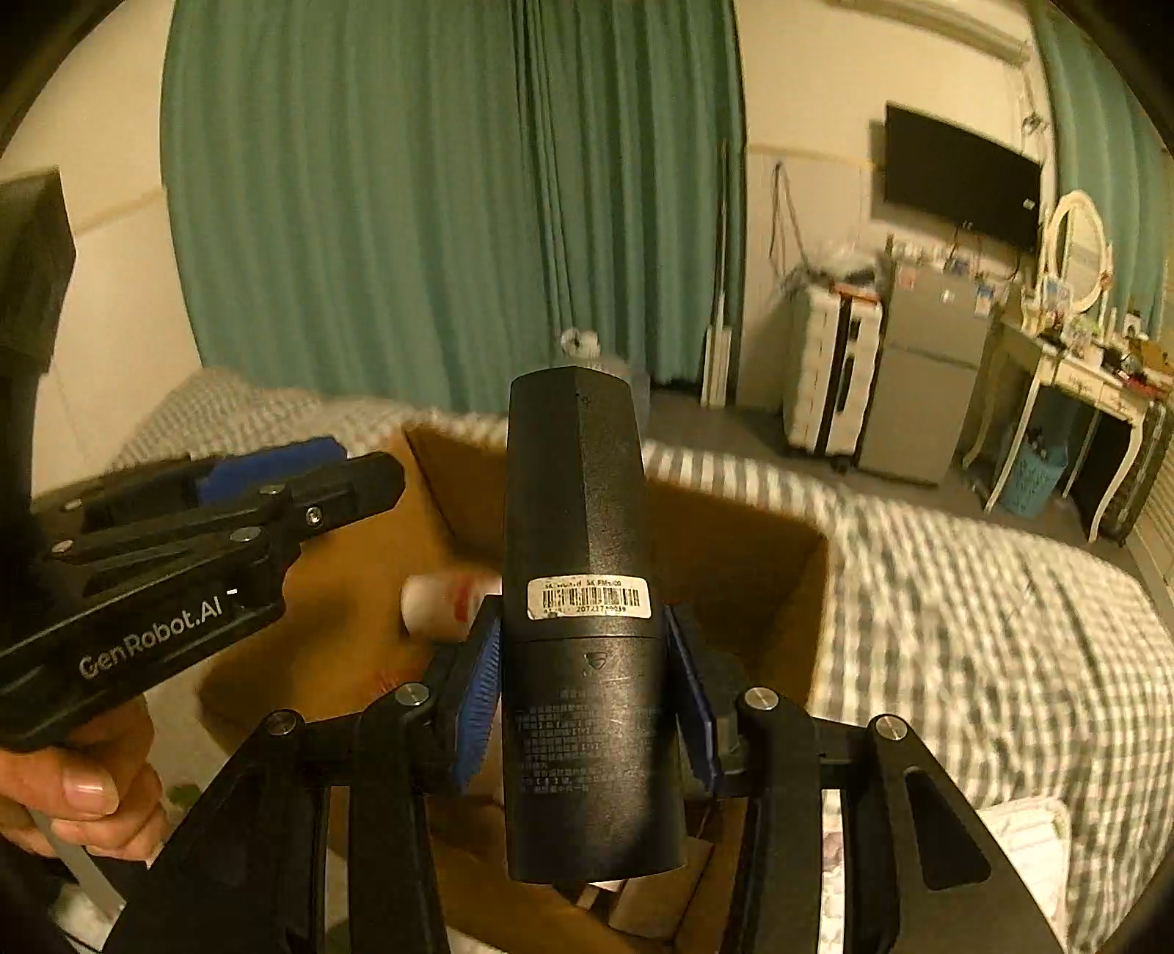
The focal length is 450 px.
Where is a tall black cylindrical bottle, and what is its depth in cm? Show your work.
Location: (580, 588)
Edges: (503, 627), (660, 620)
Size in the image = sqrt((660 - 503)^2 + (627 - 620)^2) = 157 px
Physical size ≈ 3.6 cm
Depth = focal length * physical size / size in the image = 450 * 3.6 / 157 = 10.3 cm
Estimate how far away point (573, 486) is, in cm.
11.5
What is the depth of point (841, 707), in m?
0.200
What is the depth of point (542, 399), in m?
0.133
